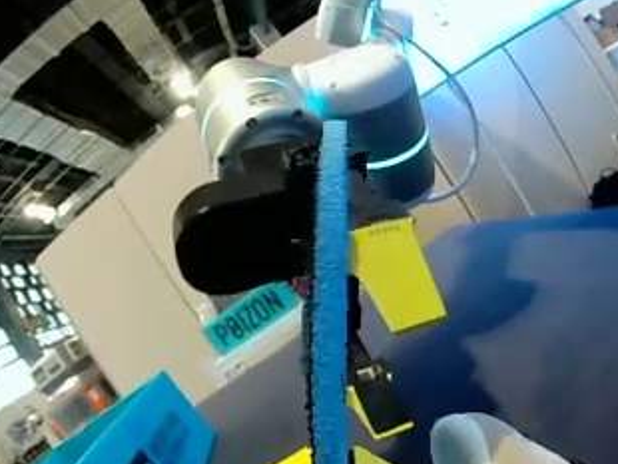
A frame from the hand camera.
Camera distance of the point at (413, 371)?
42.3 cm.

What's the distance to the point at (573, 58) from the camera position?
213.2 cm.

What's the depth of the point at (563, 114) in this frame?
215.5 cm.

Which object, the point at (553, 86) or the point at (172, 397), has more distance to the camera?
The point at (553, 86).

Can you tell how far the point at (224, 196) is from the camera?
23.2 cm.

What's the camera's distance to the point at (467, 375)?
34.3 cm.

